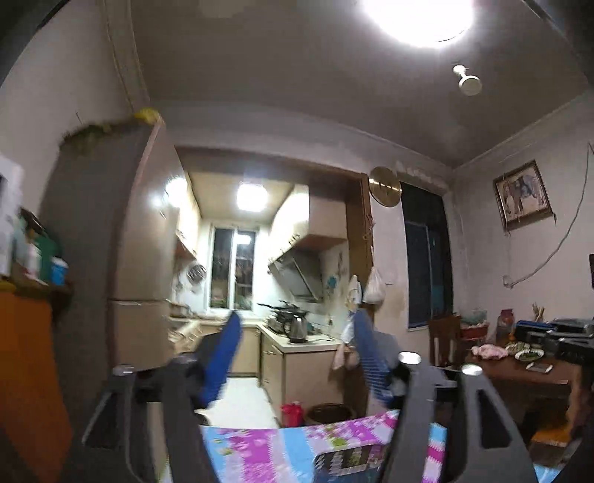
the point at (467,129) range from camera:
5 ft.
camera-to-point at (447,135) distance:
5 ft.
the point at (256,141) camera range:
5 ft.
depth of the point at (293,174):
6 ft.
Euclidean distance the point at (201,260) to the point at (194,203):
3 ft.
